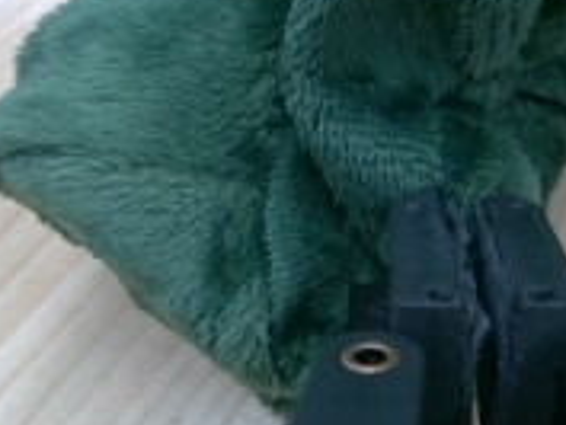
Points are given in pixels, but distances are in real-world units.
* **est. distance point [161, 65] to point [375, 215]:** 5.3 centimetres
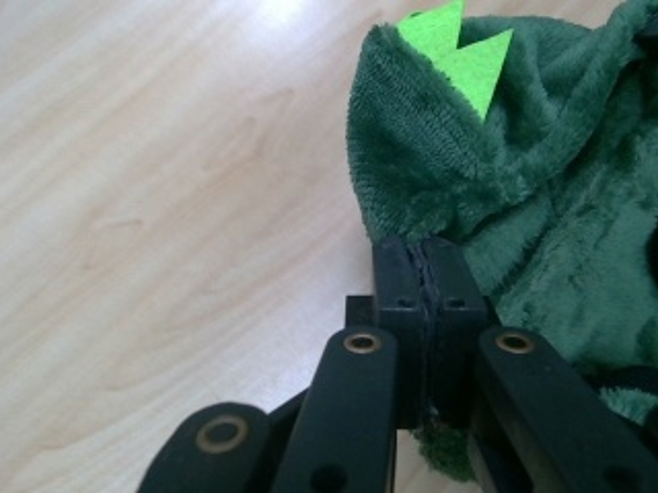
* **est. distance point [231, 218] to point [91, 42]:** 14.2 centimetres
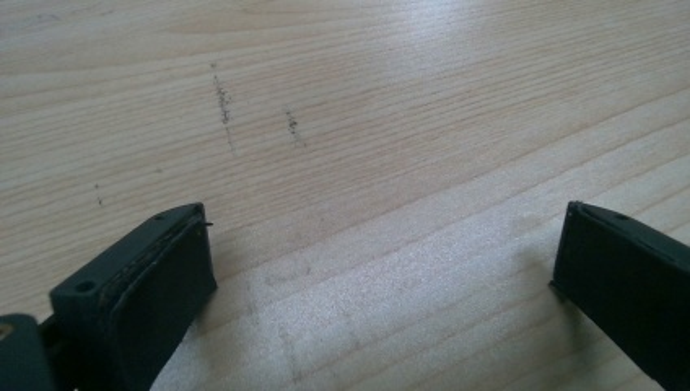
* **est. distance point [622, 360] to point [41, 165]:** 17.7 centimetres
